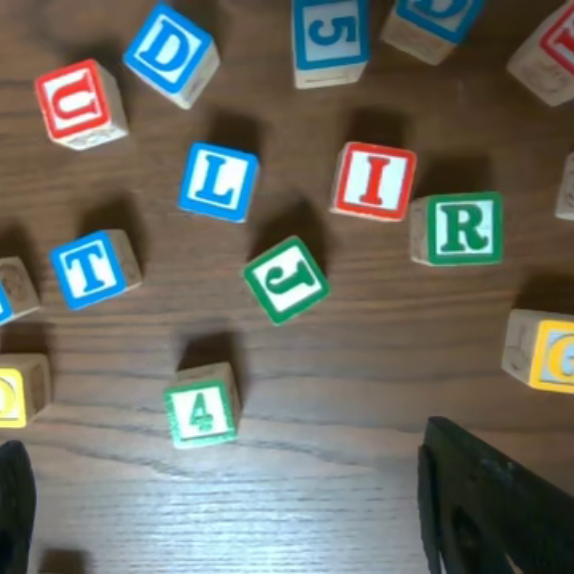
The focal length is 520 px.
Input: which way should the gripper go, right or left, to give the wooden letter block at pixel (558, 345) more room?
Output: Left
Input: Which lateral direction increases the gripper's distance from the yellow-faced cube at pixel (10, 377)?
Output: Right
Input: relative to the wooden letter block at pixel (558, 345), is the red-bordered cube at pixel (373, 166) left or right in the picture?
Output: Left
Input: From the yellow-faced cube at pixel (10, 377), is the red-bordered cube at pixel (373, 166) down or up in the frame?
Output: Up
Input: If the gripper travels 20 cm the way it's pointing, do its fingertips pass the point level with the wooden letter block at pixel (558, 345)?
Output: Yes
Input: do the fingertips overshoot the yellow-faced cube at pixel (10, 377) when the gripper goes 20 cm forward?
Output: Yes
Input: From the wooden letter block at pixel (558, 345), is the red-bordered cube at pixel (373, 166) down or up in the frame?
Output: Up
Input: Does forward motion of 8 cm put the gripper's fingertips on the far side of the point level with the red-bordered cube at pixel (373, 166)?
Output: No
